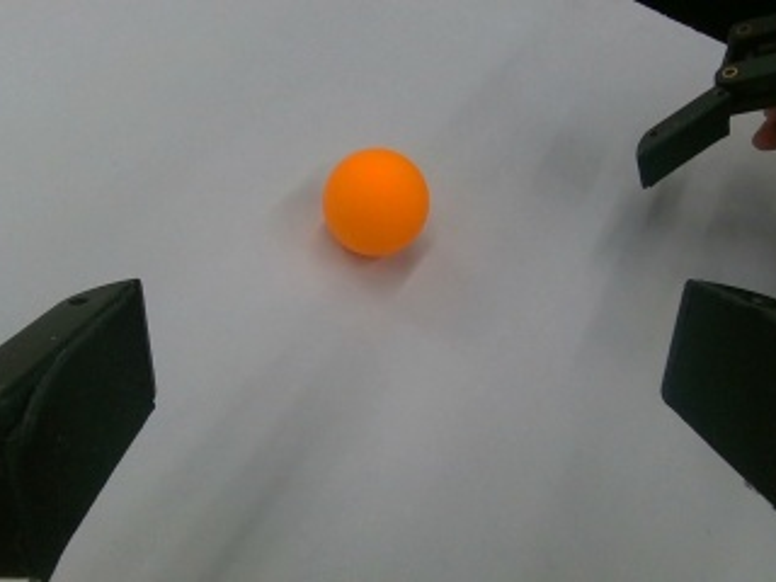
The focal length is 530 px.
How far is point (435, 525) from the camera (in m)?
0.162
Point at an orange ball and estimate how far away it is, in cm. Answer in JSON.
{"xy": [374, 192], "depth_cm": 18.4}
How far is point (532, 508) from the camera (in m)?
0.171
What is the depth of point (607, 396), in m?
0.199
